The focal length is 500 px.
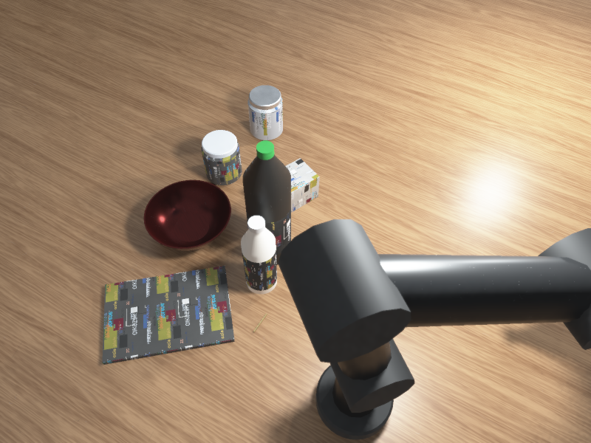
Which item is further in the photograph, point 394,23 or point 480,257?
point 394,23

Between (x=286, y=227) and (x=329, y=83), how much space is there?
612mm

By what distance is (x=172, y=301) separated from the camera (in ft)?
3.297

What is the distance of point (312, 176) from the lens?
112.3 cm

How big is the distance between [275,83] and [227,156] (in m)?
0.399

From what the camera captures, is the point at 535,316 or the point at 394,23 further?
the point at 394,23

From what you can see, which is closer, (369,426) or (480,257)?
(480,257)

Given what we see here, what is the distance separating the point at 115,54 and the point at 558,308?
1.390 meters

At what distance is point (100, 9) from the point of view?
1643mm

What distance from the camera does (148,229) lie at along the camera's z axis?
105.8cm

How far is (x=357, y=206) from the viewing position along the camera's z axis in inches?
45.91

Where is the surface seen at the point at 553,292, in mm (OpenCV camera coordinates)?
(287, 79, 557)

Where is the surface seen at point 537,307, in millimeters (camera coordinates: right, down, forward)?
(267, 95, 555)

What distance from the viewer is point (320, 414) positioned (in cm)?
86.5

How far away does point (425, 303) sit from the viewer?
513 millimetres

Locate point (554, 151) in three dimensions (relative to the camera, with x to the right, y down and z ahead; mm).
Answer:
(658, -177, 1277)

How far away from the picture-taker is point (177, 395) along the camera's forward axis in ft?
2.969

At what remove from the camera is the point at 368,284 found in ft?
1.556

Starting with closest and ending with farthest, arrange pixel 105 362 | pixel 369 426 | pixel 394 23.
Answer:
1. pixel 369 426
2. pixel 105 362
3. pixel 394 23

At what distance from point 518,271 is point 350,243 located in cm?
20.0

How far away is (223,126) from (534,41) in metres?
1.009

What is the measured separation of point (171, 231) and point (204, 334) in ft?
0.871

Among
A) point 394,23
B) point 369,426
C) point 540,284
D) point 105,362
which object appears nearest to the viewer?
point 540,284
